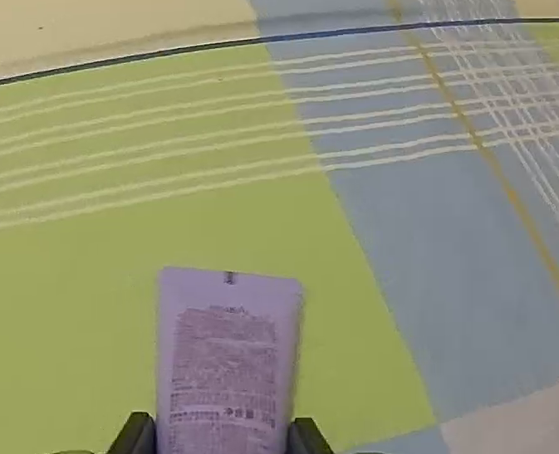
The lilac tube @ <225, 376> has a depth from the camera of 0.163 meters.
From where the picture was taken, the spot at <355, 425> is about 0.173 meters away.
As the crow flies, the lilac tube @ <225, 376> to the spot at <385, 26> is 0.186 meters.
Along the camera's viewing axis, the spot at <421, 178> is 0.228 meters out.
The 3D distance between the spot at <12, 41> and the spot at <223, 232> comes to 0.132 meters.
